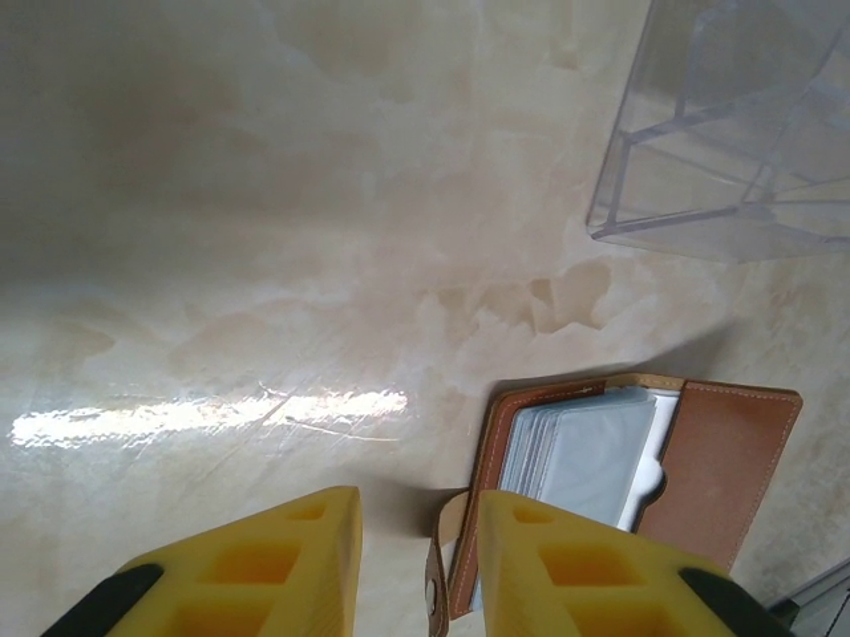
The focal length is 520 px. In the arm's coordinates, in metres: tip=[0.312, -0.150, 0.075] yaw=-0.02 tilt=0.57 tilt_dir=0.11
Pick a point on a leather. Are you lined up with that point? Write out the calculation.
Leather: pixel (731, 430)
Spot straight below the gripper: (298, 376)
Gap right in the picture ~ 0.183 m
Gap up in the picture ~ -0.063 m
Picture right, in the arm's axes = (cos(yaw), sin(yaw)) = (cos(-0.02), sin(-0.02)) = (1.000, -0.020)
Picture up, in the arm's axes = (-sin(yaw), cos(yaw)) = (0.020, 1.000)
Move = gap right * picture right + gap up * picture up = 0.183 * (1.000, -0.020) + (-0.063) * (0.020, 1.000) = (0.182, -0.067) m
Goal = tip + move = (0.312, -0.150) + (0.182, -0.067) = (0.494, -0.217) m
Length of the move = sqrt(0.182**2 + (-0.067)**2) = 0.194 m
Lined up (within 0.02 m)? 0.194 >= 0.02, so no
